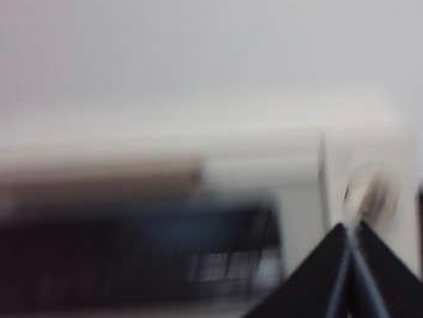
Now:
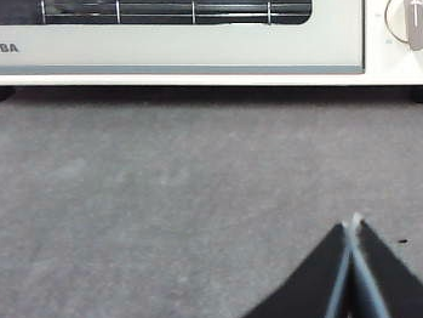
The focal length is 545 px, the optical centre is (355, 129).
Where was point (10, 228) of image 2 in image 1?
out of view
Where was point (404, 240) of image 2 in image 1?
out of view
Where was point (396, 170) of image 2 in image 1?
out of view
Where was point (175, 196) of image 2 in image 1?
out of view
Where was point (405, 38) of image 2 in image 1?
hidden
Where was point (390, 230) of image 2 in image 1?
out of view
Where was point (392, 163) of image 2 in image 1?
out of view
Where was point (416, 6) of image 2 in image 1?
hidden
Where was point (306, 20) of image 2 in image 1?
hidden
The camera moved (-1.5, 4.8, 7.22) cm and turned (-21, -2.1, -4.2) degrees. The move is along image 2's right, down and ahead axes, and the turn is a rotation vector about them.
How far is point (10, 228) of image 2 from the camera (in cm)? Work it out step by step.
In image 1: out of view, so can't triangulate
Depth ≈ 29.5 cm
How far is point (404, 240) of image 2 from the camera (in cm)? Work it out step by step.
In image 1: out of view, so can't triangulate
Depth ≈ 29.0 cm
